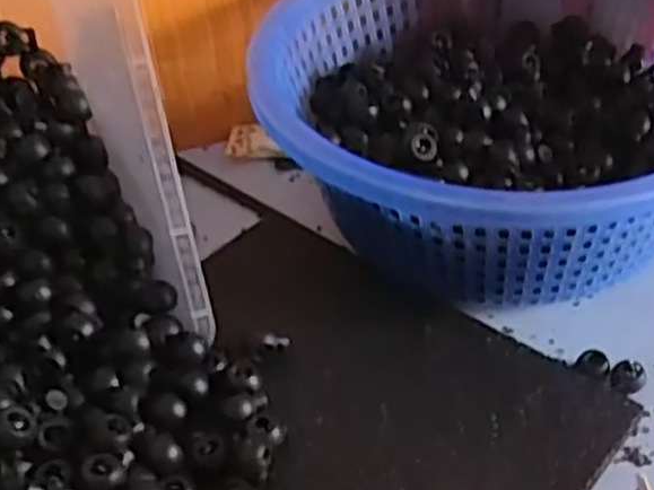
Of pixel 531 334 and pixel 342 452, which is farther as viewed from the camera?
pixel 531 334

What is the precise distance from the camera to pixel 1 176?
45.1 centimetres

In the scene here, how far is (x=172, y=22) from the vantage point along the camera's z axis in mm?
539

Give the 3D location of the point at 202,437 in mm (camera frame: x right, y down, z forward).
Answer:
(-53, 86, 377)

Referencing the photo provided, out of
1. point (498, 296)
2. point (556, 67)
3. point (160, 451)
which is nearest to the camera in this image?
point (160, 451)

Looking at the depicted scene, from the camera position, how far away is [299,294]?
17.97 inches

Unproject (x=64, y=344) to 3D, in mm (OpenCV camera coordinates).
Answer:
(-118, 47, 410)

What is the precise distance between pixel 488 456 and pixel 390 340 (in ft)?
0.29

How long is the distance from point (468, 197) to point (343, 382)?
4.52 inches

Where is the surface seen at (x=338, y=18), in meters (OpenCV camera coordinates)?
(0.010, -0.140, 0.535)

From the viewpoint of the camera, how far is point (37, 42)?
0.48 metres

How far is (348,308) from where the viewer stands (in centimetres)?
44.5

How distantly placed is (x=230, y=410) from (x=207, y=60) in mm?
260

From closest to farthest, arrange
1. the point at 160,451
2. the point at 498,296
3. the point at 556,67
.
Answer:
1. the point at 160,451
2. the point at 498,296
3. the point at 556,67

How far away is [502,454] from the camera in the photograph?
14.33 inches

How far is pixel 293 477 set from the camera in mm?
370

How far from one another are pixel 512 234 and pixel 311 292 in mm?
126

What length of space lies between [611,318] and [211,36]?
0.997 feet

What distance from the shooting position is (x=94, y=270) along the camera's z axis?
0.44 metres

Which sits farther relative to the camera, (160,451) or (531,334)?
(531,334)

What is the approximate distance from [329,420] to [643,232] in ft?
0.60

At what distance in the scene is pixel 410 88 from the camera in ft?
1.62

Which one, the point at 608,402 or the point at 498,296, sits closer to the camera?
the point at 608,402
